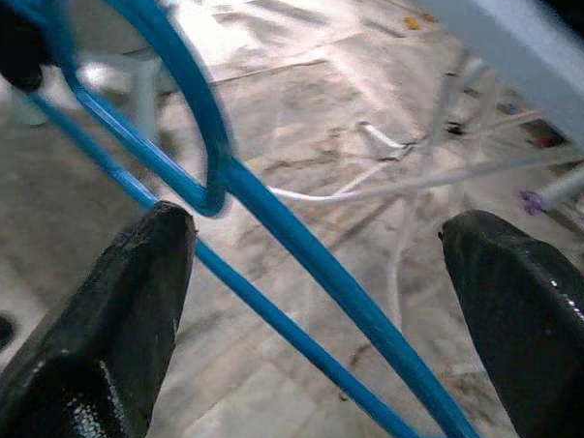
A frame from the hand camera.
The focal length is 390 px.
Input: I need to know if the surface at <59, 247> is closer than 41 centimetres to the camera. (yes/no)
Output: No.
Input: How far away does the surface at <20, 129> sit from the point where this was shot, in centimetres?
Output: 90.7
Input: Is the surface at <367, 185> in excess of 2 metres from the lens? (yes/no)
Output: No.
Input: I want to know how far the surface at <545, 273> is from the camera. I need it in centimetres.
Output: 6.7
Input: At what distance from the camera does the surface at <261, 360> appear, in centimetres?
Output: 86.0
